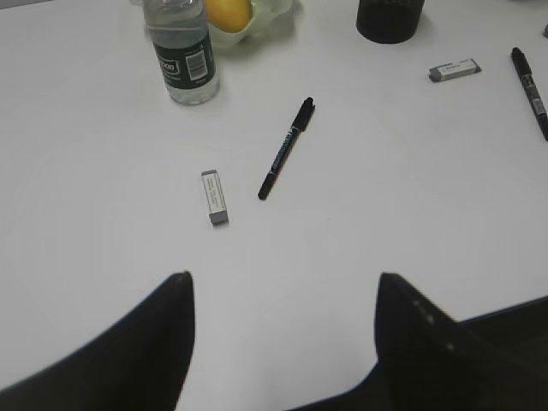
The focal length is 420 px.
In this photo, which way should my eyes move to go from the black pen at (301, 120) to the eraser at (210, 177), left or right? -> left
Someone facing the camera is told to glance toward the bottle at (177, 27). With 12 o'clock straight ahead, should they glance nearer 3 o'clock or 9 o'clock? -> 3 o'clock
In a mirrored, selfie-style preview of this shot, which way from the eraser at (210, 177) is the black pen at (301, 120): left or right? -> left
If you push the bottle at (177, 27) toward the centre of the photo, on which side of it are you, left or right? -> left
